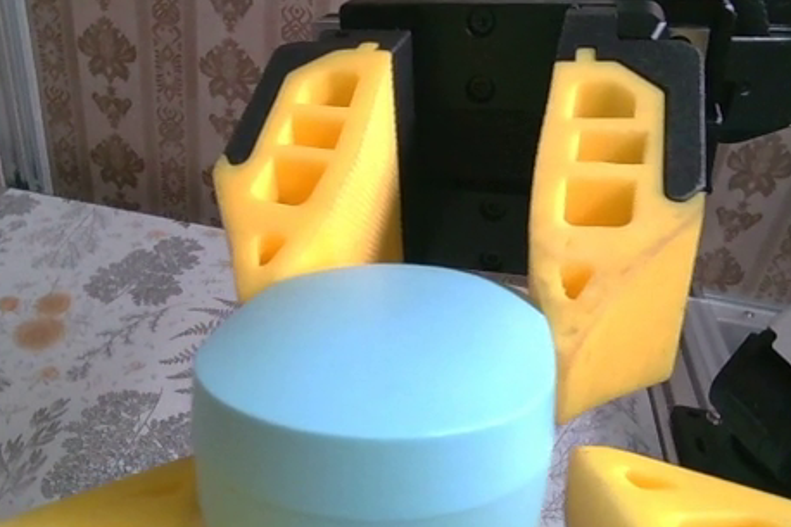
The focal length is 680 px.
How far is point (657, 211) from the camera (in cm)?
9.8
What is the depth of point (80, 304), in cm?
60.9
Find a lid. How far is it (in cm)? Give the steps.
Position in the image: (382, 391)
Opposite edges: (196, 392), (553, 392)
Size in pixels = 553 − 196 = 357 px
Real size ≈ 3.5 cm
Depth = focal length × real size / size in pixels = 680 × 3.5 / 357 = 6.7 cm
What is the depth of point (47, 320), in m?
0.59
